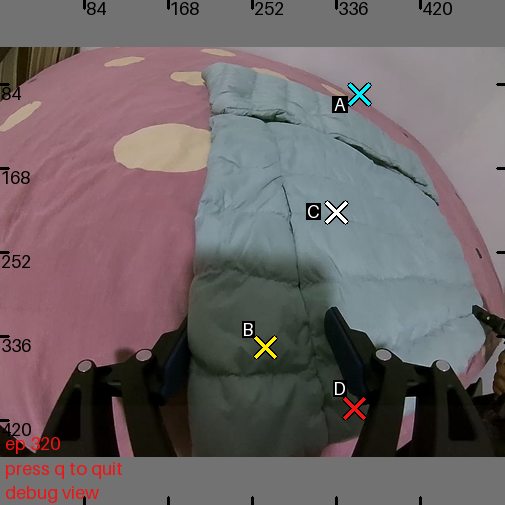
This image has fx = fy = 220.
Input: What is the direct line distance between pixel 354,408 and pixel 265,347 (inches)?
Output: 2.5
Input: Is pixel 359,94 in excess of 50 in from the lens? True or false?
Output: False.
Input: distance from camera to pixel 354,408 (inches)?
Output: 3.3
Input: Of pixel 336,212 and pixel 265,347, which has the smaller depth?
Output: pixel 265,347
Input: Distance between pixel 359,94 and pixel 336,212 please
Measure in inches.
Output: 33.6
